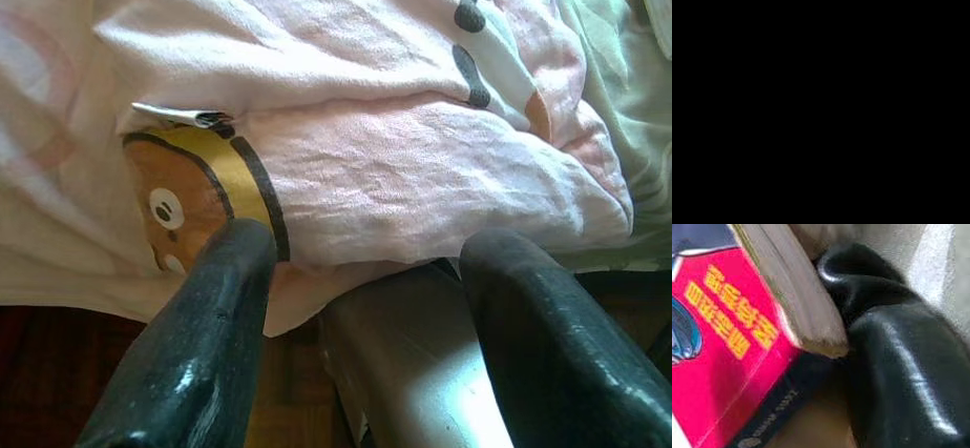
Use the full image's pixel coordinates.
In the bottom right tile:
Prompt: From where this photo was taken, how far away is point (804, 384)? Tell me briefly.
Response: About 83 millimeters.

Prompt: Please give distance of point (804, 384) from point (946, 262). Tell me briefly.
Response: Around 32 millimeters.

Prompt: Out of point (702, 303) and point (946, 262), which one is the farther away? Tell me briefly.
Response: Looks like point (702, 303).

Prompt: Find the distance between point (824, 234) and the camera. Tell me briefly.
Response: About 98 millimeters.

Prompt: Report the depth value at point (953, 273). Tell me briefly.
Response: That's 79 millimeters.

